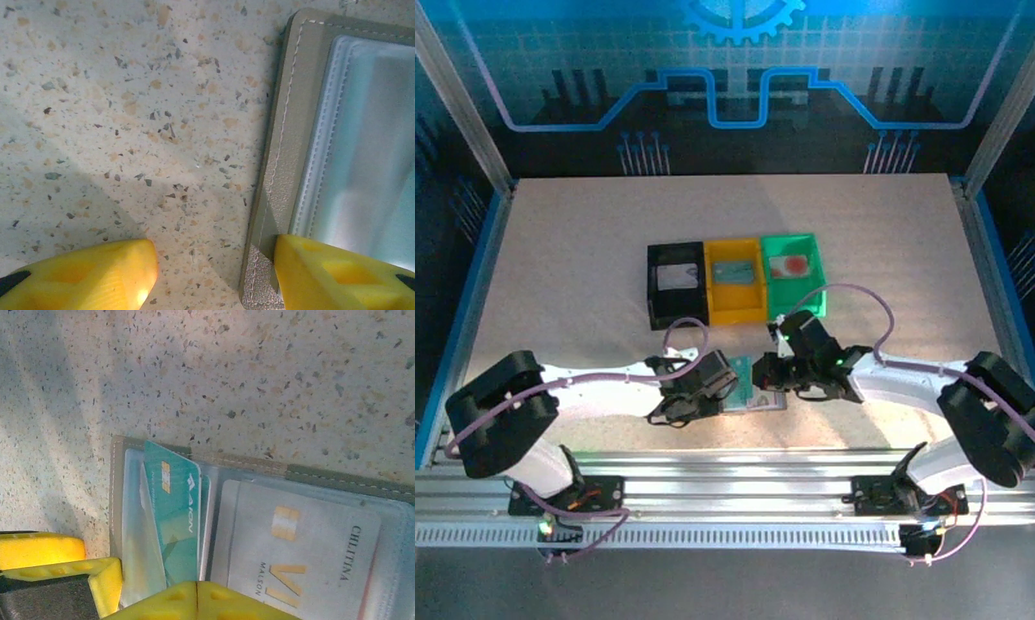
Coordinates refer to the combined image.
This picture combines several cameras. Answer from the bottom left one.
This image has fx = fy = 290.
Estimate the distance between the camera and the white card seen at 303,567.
Looks like 3.9 inches.
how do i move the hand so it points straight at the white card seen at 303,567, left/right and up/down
Adjust 1.4 inches right and 0.2 inches up.
